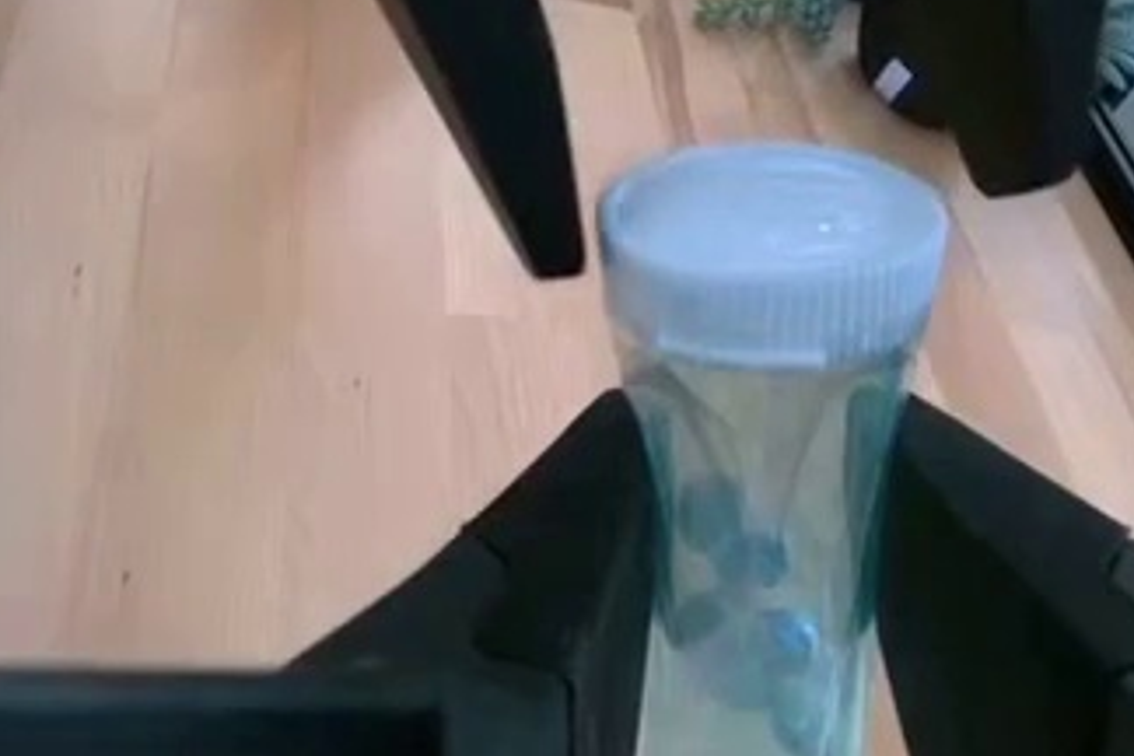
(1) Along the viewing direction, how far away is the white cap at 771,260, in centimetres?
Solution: Around 8.1 cm
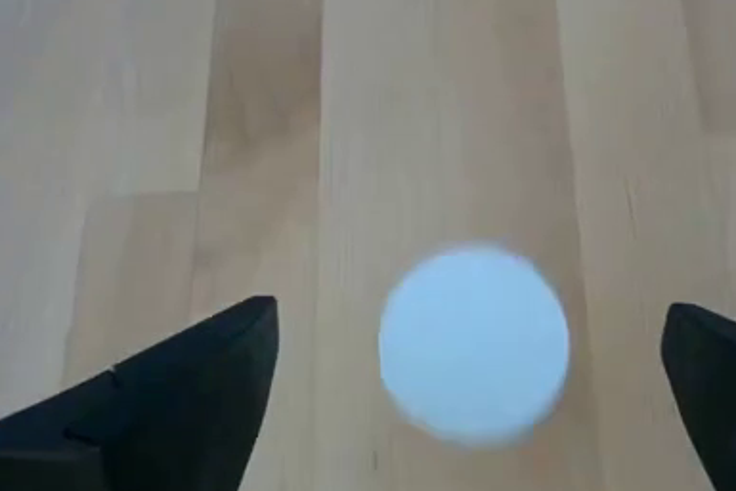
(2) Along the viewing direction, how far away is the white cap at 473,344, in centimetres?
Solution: Around 14.4 cm
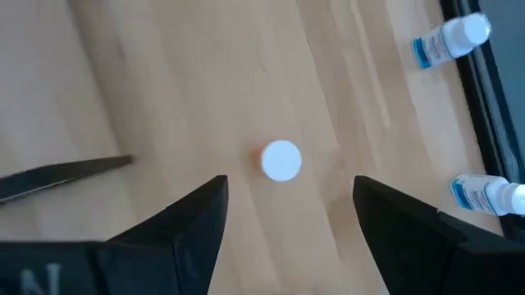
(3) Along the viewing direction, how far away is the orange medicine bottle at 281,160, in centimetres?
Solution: Around 28.9 cm
